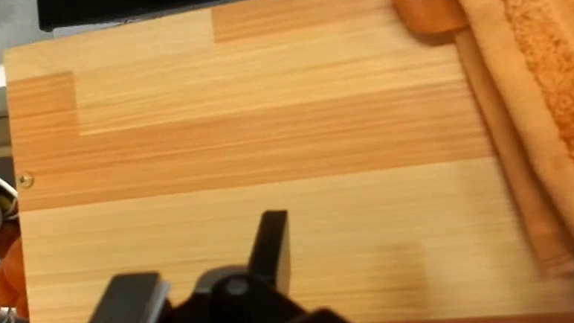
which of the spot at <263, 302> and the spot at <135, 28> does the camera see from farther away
the spot at <135, 28>
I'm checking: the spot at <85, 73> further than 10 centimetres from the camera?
yes
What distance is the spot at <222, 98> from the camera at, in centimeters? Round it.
24 centimetres
